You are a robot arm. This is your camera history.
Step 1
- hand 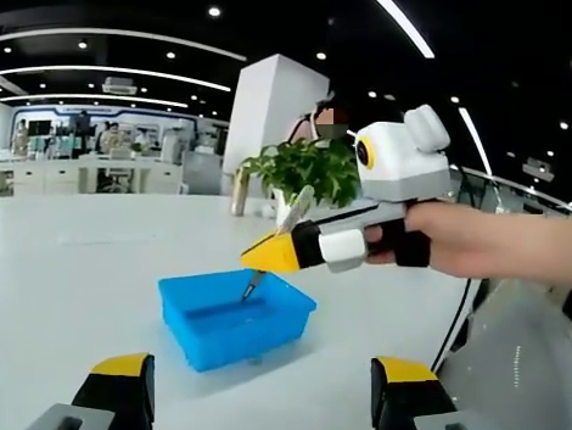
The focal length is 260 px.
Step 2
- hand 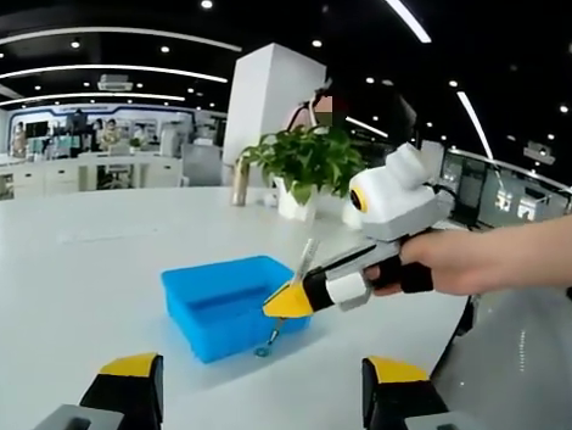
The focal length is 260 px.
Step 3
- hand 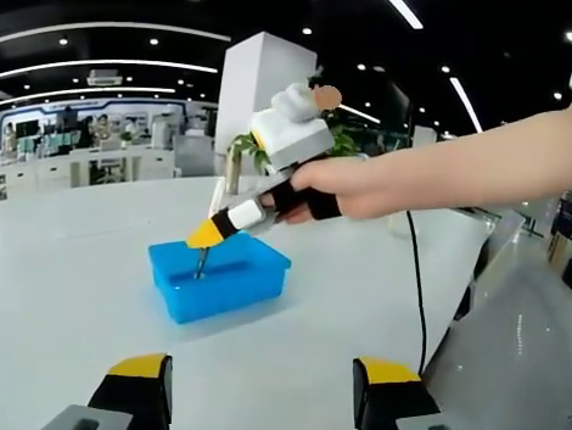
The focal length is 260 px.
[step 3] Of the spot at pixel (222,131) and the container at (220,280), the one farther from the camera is the spot at pixel (222,131).
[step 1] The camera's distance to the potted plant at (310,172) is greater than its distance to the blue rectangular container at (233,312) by 0.403 m.
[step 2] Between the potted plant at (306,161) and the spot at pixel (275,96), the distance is 2.588 m.
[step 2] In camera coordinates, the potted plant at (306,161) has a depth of 0.725 m.
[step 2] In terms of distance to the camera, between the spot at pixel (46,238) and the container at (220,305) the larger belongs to the spot at pixel (46,238).
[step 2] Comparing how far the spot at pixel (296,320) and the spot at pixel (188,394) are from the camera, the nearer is the spot at pixel (188,394).
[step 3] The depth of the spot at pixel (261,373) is 0.214 m.
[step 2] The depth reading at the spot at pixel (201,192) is 1.044 m.
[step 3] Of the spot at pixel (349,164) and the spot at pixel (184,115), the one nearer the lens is the spot at pixel (349,164).
